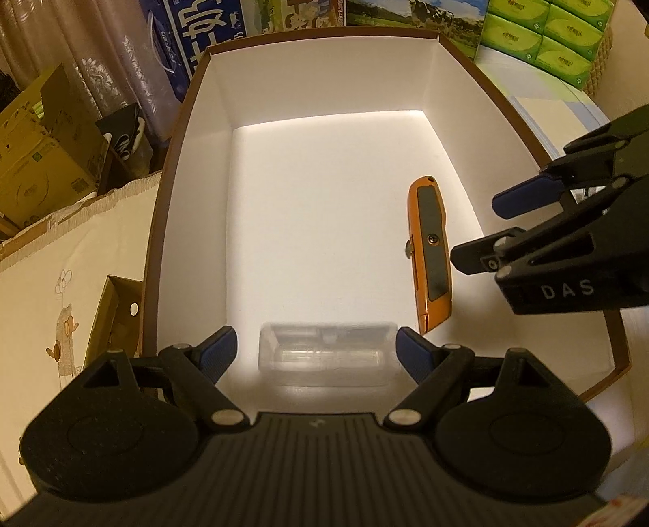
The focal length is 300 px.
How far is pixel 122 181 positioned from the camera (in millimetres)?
1035

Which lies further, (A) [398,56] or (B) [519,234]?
(A) [398,56]

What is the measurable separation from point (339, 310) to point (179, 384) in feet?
0.576

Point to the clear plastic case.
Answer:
(327, 355)

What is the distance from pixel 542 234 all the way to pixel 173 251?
180mm

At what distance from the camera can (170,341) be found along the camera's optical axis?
0.136 m

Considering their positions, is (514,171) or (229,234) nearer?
(514,171)

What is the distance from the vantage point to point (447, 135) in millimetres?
294

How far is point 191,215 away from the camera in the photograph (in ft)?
0.626

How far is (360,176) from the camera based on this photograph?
0.294 meters

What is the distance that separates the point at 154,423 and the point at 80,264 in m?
0.791

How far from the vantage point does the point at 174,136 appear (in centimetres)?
17.7

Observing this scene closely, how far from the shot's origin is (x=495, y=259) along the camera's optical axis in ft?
0.429

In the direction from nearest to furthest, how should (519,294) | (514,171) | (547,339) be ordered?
(519,294) < (547,339) < (514,171)

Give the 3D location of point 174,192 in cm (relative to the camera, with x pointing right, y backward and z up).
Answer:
(-8.6, -16.5, 3.9)

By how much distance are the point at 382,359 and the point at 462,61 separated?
27.7 centimetres

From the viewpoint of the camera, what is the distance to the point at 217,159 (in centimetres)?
26.4

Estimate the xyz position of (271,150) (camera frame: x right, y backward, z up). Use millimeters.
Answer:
(-50, -316, 118)
